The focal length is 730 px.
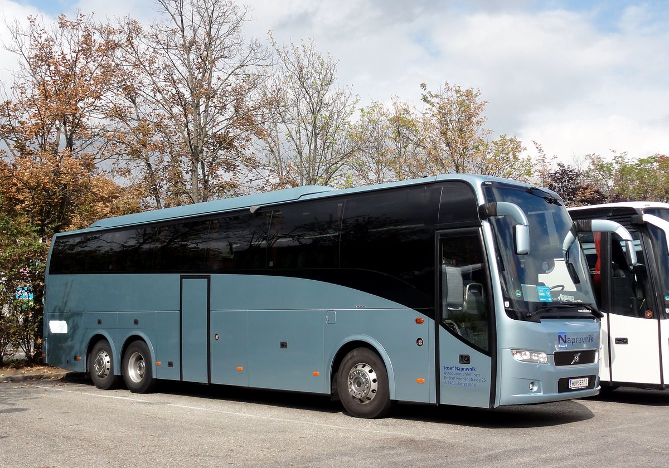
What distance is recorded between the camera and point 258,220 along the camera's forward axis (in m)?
13.1

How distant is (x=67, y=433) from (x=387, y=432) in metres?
4.10

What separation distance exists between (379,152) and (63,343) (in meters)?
18.8

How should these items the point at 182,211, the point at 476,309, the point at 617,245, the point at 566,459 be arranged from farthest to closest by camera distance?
the point at 182,211
the point at 617,245
the point at 476,309
the point at 566,459

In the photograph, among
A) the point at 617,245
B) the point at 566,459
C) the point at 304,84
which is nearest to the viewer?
the point at 566,459

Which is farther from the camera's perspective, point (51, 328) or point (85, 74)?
point (85, 74)

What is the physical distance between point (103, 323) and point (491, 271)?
33.5 feet

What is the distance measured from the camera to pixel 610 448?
26.0 feet

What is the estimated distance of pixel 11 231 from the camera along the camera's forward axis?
722 inches

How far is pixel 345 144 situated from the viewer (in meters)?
31.0

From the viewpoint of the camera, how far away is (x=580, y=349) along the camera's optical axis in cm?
994

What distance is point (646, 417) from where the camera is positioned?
10.7 meters

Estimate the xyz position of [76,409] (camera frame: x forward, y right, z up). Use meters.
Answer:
(12.05, -4.25, -2.90)

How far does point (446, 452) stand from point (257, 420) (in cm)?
381

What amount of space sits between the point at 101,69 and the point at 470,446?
65.5 ft

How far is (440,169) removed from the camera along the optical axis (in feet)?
103

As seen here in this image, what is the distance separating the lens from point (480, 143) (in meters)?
30.6

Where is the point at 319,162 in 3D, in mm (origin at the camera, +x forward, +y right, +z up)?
(30219, -611, 2941)

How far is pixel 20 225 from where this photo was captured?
60.8ft

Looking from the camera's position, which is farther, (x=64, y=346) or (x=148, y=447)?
(x=64, y=346)

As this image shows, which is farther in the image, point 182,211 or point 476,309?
point 182,211

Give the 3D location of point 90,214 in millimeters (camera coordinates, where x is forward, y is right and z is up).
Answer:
(21047, -7028, 570)

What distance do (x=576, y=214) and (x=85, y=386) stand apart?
11.6 meters
